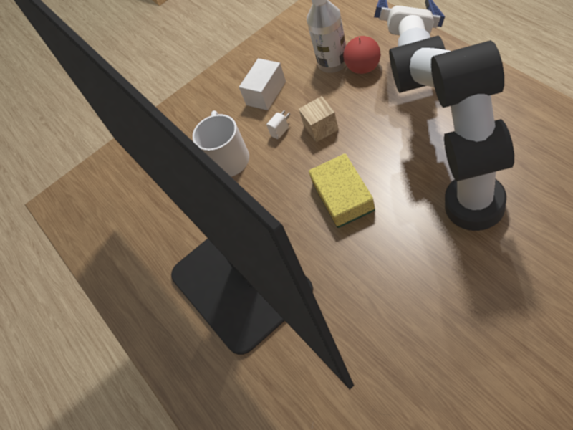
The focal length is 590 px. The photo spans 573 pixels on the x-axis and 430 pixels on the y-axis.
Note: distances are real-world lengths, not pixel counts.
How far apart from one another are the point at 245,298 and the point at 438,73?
1.513 ft

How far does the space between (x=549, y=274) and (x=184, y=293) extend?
581 mm

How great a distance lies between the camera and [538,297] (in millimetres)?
878

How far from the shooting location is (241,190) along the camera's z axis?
1.438ft

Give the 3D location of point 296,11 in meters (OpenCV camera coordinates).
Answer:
(0.024, -0.464, 1.354)

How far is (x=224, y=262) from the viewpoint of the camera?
1023mm

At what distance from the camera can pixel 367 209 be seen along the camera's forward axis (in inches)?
39.71

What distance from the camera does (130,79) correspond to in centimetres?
232.4

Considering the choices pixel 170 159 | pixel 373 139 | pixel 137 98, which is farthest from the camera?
pixel 373 139

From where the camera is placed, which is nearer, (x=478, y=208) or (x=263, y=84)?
(x=478, y=208)

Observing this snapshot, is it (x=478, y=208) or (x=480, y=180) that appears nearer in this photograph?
(x=480, y=180)

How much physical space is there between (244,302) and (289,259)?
1.776 ft

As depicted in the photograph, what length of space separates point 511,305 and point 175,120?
0.758 metres

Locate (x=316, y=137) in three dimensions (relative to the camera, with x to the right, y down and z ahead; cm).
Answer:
(5.6, -14.6, 112.4)

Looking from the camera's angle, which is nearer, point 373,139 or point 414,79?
point 414,79

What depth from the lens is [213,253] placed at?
3.407 ft

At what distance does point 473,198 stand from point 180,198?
44.5 centimetres

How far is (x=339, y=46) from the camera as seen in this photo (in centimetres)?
117.4

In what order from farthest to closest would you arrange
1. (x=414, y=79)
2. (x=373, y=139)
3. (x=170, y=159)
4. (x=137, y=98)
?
1. (x=373, y=139)
2. (x=414, y=79)
3. (x=170, y=159)
4. (x=137, y=98)

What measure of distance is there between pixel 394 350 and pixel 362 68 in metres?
0.562

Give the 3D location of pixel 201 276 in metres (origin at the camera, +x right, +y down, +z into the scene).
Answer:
(-0.145, 0.105, 1.019)

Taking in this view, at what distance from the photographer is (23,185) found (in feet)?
7.037

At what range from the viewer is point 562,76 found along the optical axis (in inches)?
73.04
